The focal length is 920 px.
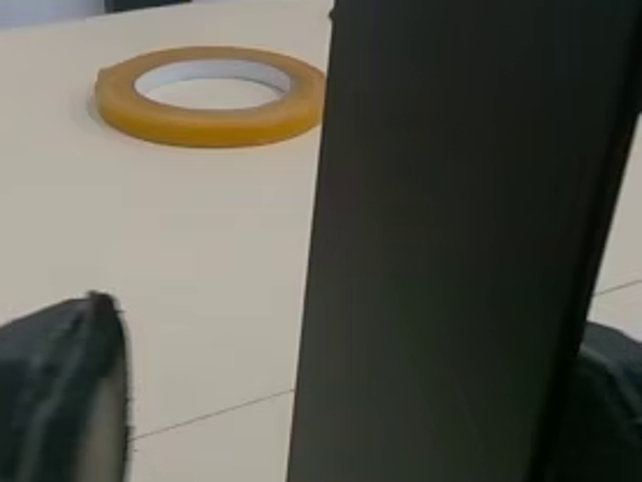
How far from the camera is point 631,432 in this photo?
6.9 cm

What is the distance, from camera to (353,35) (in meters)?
0.09

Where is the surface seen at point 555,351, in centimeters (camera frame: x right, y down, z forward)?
(1.6, 0.8, 6.6)

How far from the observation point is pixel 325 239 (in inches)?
4.07

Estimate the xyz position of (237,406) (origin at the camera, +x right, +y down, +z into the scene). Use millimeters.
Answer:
(-24, 45, 246)

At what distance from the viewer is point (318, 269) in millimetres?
107

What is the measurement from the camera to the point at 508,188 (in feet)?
0.22

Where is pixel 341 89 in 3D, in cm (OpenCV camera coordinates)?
(0.2, -1.5, 9.3)

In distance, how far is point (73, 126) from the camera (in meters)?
0.43

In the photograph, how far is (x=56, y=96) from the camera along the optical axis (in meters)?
0.46

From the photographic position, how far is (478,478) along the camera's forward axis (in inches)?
2.98

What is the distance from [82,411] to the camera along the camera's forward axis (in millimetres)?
66
